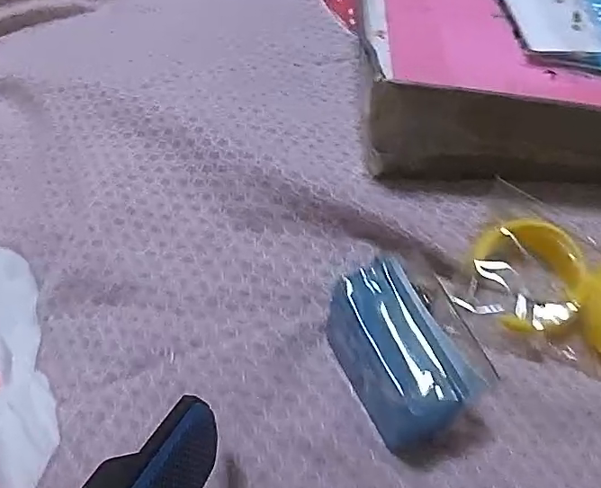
Comparing how far the spot at (6, 199) and the spot at (3, 399) are from the camera, the nearer is the spot at (3, 399).
The spot at (67, 262) sits 17.1 cm from the camera.
From the viewpoint of this photo, the spot at (449, 135) is 16.9 cm away.
The camera sees the spot at (147, 375) at a depth of 14.9 cm.
The camera is separated from the spot at (162, 317) by 15.8 cm.
